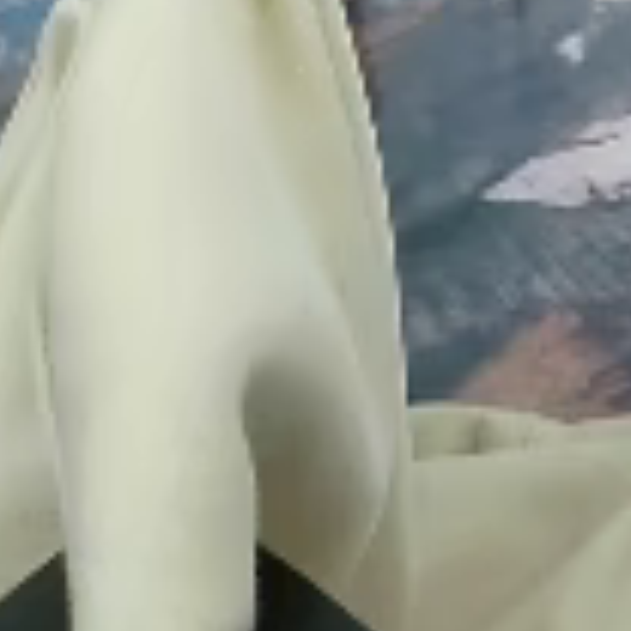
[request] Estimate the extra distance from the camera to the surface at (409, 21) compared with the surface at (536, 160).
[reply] 0.105 metres
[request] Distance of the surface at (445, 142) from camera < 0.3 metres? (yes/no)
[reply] No
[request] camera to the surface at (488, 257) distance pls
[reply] 0.583 metres
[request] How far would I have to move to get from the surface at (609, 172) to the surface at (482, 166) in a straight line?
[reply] 0.055 metres
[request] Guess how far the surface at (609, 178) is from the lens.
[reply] 0.602 metres
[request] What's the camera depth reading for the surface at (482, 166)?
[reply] 0.627 metres
